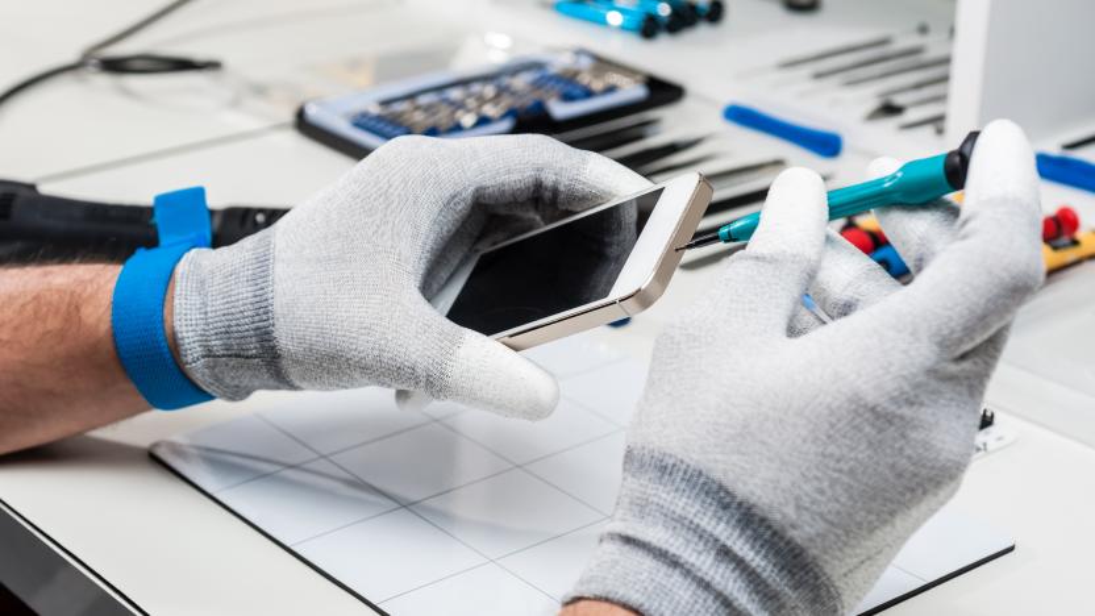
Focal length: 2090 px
Q1. What would you say the width of the white anti-static glove near (383, 274) is (cm)? Just the number.
A1. 8.9

Q2. I want to know how far the white anti-static glove near (383, 274) is from the camera. (Unit: cm) Just the number.
A2. 76.2

Q3. How far into the scene is the blue handled tool near (874, 192), counting from the camera (cm)? Just the number.
A3. 70.2

